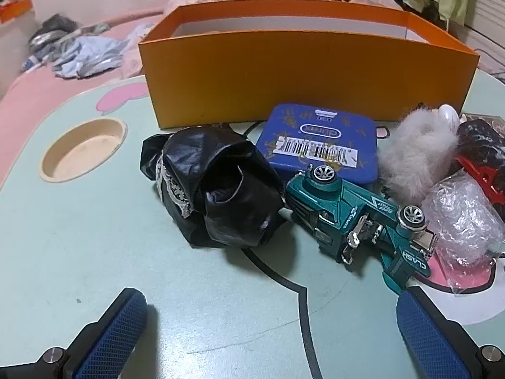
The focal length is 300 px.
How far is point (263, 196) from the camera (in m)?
0.103
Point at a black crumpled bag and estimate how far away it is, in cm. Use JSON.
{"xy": [214, 181], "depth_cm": 10.1}
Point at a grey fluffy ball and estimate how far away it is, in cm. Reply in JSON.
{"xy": [413, 152], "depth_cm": 13.1}
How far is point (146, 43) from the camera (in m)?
0.144
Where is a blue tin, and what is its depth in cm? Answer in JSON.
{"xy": [320, 142], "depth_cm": 14.6}
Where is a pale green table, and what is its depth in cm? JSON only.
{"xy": [185, 301], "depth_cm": 11.3}
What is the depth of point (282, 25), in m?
0.233
